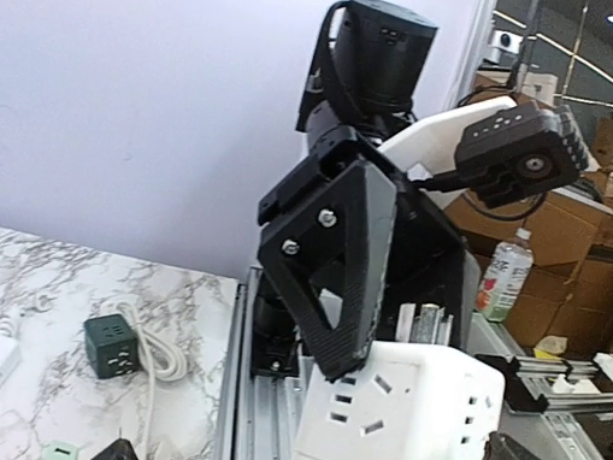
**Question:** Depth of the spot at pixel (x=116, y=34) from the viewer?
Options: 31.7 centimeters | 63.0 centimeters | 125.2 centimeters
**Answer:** 63.0 centimeters

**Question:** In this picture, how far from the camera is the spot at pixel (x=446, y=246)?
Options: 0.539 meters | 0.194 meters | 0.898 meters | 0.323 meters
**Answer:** 0.194 meters

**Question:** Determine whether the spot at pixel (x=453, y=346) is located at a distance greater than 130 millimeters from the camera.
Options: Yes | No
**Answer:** Yes

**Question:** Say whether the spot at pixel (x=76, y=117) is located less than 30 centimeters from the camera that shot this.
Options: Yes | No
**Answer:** No

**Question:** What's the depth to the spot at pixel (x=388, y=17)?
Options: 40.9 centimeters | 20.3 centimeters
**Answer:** 20.3 centimeters

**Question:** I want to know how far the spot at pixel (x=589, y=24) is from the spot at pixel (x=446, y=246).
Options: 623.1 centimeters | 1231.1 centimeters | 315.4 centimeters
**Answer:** 315.4 centimeters

